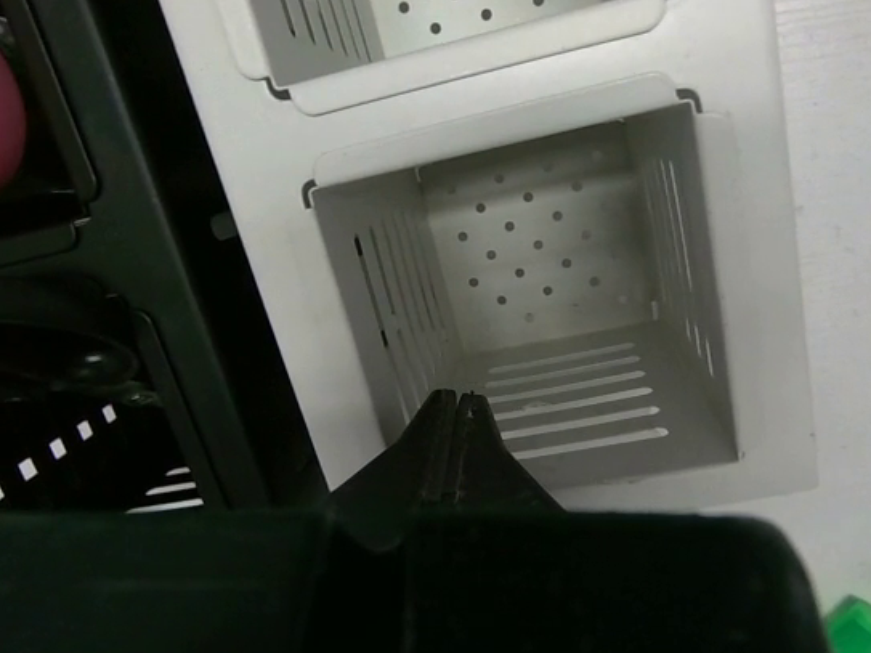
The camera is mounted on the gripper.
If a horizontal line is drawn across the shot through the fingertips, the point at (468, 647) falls below it.
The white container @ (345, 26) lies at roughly 17.5 centimetres from the camera.
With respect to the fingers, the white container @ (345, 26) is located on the left.
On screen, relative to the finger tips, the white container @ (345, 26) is higher.
